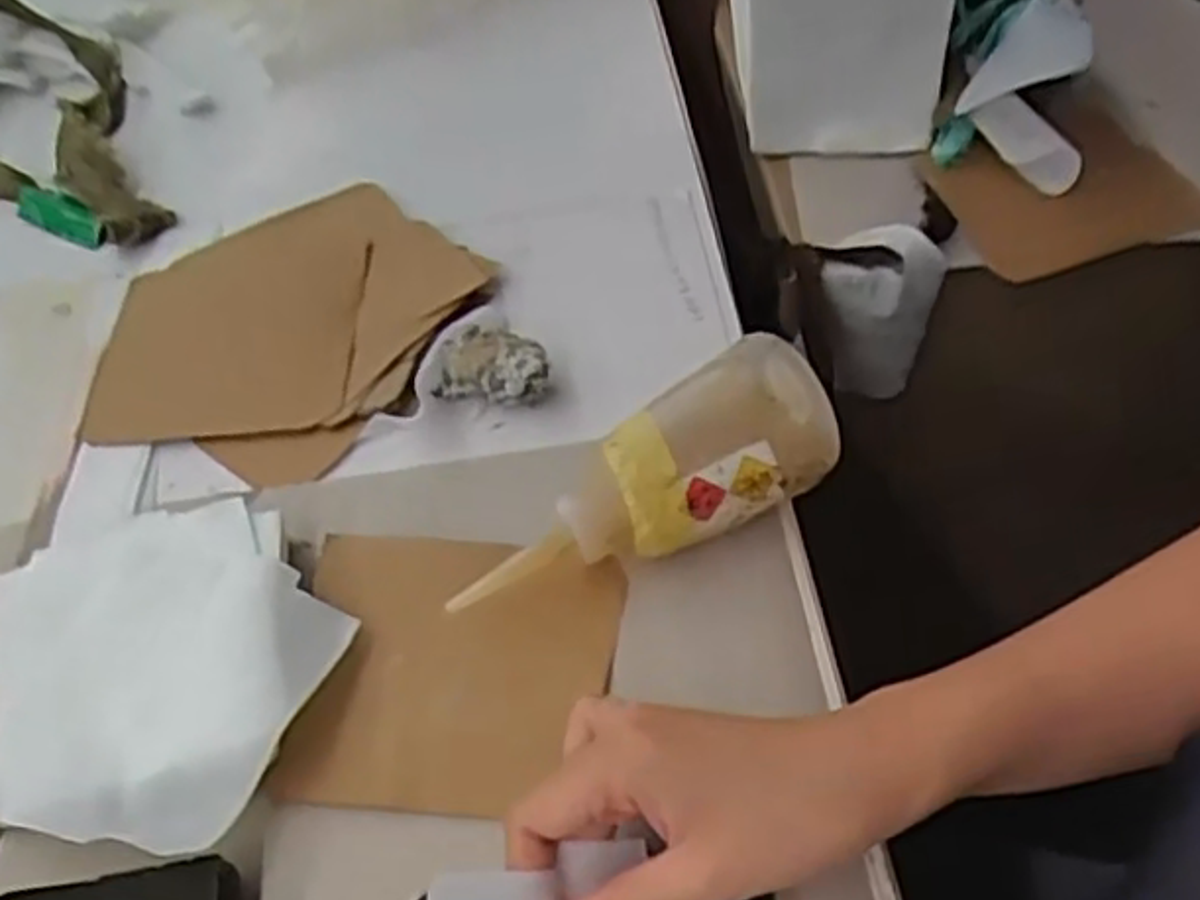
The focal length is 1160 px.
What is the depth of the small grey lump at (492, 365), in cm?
54.8
